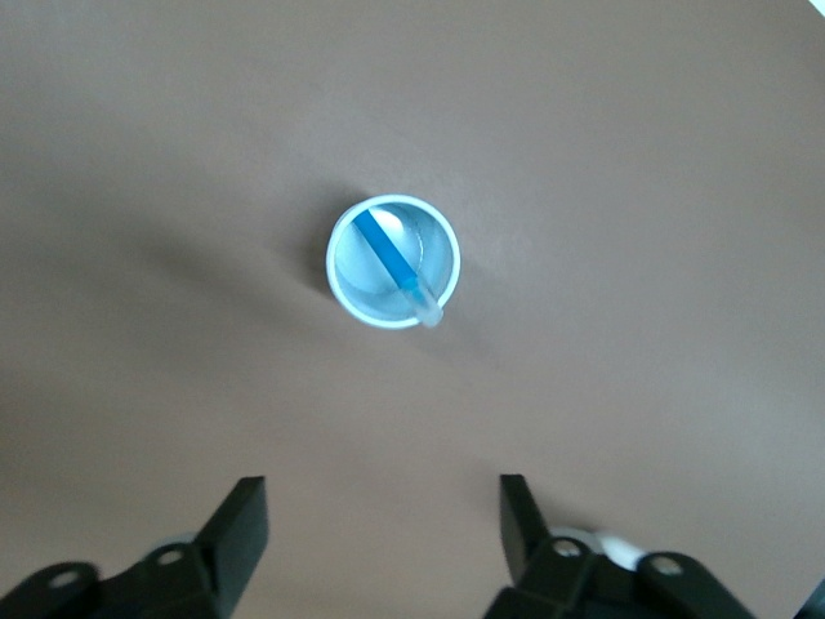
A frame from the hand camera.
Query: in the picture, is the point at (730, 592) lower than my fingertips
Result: yes
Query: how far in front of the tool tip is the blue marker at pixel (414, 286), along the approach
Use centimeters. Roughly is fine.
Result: ~18 cm
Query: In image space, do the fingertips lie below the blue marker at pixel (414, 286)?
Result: yes
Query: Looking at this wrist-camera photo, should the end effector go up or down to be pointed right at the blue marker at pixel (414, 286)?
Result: up
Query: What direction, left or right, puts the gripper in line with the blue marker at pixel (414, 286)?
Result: right
